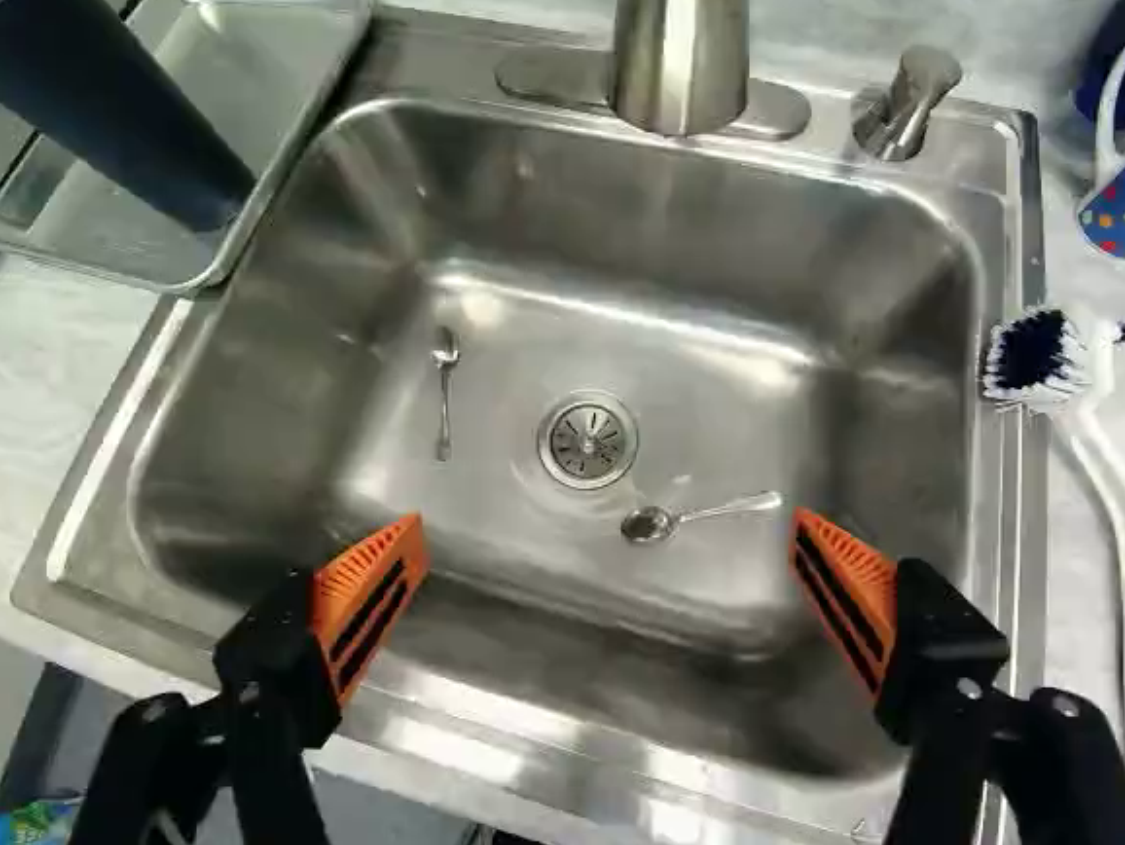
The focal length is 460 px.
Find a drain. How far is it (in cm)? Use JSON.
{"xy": [588, 440], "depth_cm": 54.1}
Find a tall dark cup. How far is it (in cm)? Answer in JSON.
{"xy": [104, 92], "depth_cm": 25.4}
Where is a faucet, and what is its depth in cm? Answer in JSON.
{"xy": [682, 26], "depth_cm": 14.9}
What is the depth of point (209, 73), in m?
0.42
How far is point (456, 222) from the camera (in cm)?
51.2
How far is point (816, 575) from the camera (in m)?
0.16
